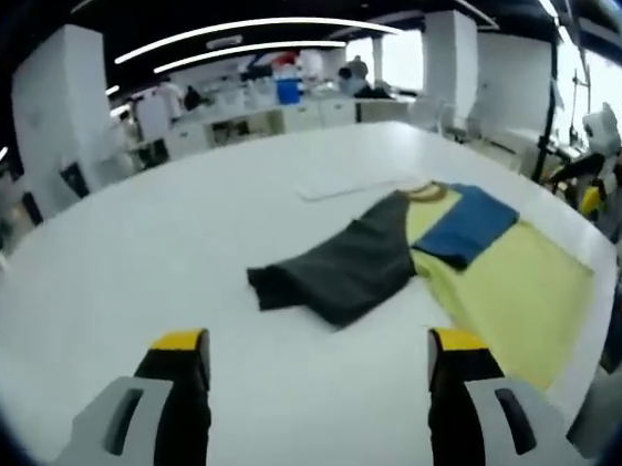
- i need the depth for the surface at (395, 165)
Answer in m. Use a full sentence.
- From the lens, the surface at (395, 165) is about 0.582m away.
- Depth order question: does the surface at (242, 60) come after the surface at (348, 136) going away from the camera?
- Yes.
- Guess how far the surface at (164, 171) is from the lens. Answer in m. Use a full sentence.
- The distance between the camera and the surface at (164, 171) comes out to 0.748m.
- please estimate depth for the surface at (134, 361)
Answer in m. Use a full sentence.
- The distance between the camera and the surface at (134, 361) comes out to 0.191m.
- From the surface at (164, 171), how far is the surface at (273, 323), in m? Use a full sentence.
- The segment joining the surface at (164, 171) and the surface at (273, 323) has a length of 0.795m.
